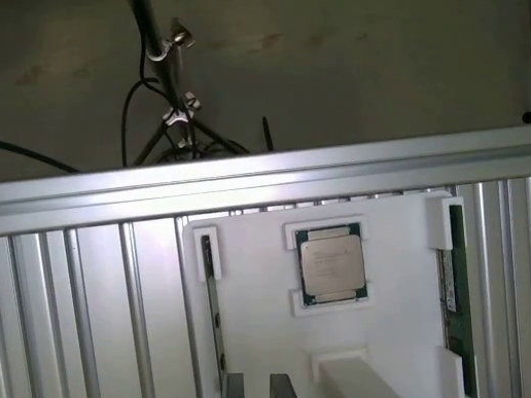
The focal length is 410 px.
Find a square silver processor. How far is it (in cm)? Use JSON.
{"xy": [332, 251], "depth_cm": 27.3}
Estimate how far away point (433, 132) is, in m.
1.148
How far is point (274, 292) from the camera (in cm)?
28.6
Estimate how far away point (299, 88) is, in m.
1.131
